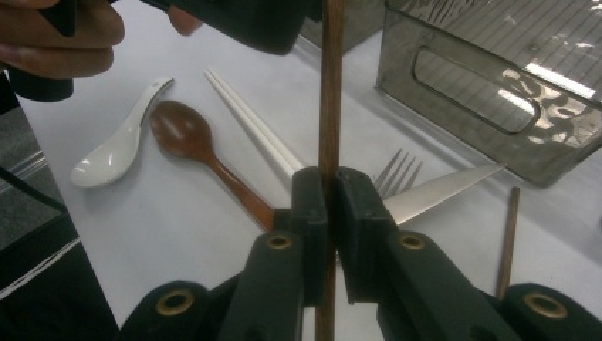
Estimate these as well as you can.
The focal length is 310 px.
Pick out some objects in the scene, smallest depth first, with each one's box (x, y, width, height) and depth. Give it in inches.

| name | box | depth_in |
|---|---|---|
| transparent gray plastic basket | [378, 0, 224, 186] | 6.7 |
| silver fork | [375, 149, 48, 50] | 8.9 |
| brown wooden spoon | [150, 101, 124, 129] | 9.6 |
| white chopstick | [204, 68, 100, 110] | 9.6 |
| white ceramic spoon | [71, 77, 102, 111] | 9.9 |

